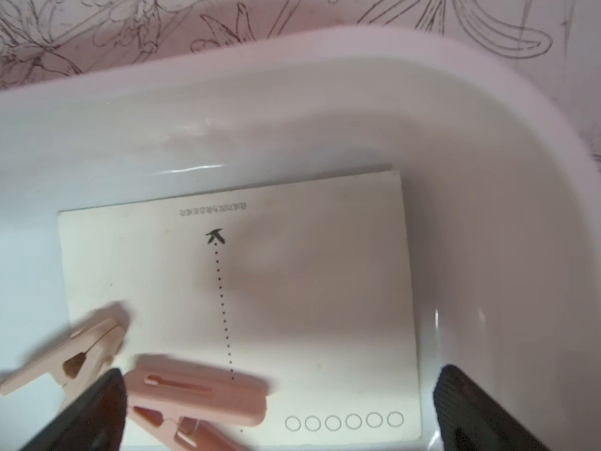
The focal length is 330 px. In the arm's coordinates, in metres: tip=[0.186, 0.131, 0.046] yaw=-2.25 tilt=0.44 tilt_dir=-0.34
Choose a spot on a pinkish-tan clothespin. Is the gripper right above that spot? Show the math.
Pinkish-tan clothespin: at (175, 402)
Where the gripper would land: (295, 333)
Offset right in the image ≈ -0.044 m
Offset up in the image ≈ -0.024 m
Image right, in the arm's axes = (cos(yaw), sin(yaw)) = (cos(-2.25), sin(-2.25)) = (-0.628, -0.778)
Image up, in the arm's axes = (-sin(yaw), cos(yaw)) = (0.778, -0.628)
Move = offset right * image right + offset up * image up = -0.044 * (-0.628, -0.778) + (-0.024) * (0.778, -0.628) = (0.009, 0.049) m
New position = tip + move = (0.186, 0.131) + (0.009, 0.049) = (0.195, 0.180) m
Distance to move = sqrt(0.009^2 + 0.049^2) = 0.050 m
Lined up (within 0.02 m)? 0.050 >= 0.02, so no
